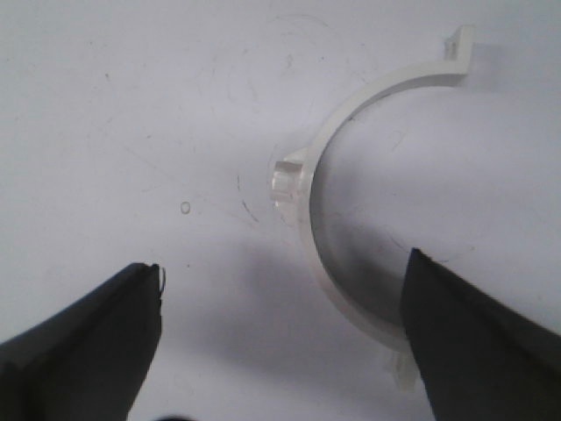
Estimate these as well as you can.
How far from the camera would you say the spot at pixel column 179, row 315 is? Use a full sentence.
The camera depth at the spot at pixel column 179, row 315 is 20.2 centimetres.
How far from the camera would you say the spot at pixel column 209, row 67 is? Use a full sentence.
The camera depth at the spot at pixel column 209, row 67 is 20.4 centimetres.
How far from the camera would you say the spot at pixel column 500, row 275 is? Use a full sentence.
The camera depth at the spot at pixel column 500, row 275 is 19.1 centimetres.
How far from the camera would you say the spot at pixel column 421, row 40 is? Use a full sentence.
The camera depth at the spot at pixel column 421, row 40 is 19.7 centimetres.
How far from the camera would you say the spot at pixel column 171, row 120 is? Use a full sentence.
The camera depth at the spot at pixel column 171, row 120 is 20.5 centimetres.
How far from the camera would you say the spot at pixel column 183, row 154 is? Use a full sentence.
The camera depth at the spot at pixel column 183, row 154 is 20.4 centimetres.
